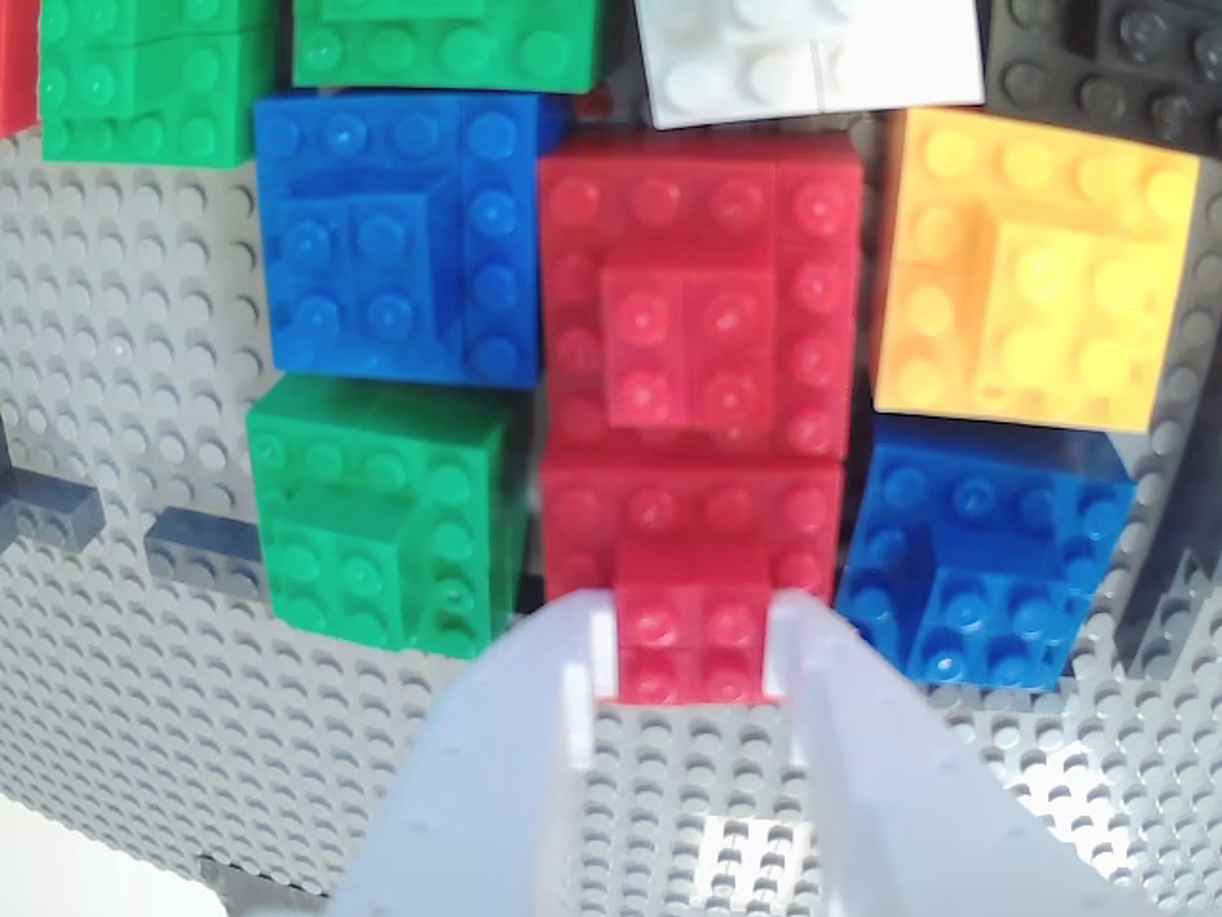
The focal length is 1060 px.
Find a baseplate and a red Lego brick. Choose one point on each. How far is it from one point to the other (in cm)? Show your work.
Baseplate: at (184, 726), depth ~ 18.3 cm
Red Lego brick: at (701, 253), depth ~ 9.7 cm
Difference in the image plane ~ 12.9 cm
Depth difference = 18.3 - 9.7 = 8.6 cm
Total distance = sqrt(difference in the image plane**2 + depth difference**2) = sqrt(12.9**2 + 8.6**2) = 15.5 cm
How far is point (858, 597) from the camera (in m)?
0.118
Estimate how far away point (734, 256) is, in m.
0.096
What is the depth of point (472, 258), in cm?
10.6
